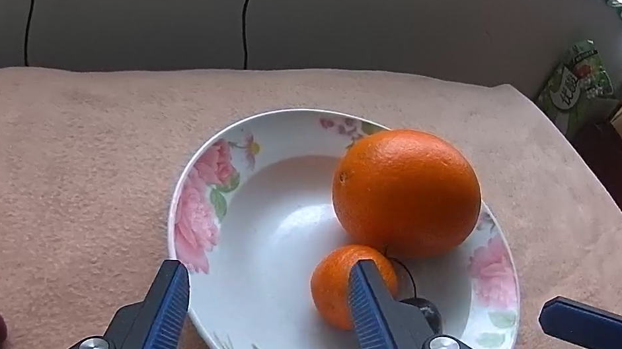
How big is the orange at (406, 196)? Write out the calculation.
True size ≈ 5.9 cm
Edges: (406, 130), (406, 256)
Size in pixels = 256 - 130 = 126 px
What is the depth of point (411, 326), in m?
0.09
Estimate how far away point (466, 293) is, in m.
0.18
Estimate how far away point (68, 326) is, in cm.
14.5
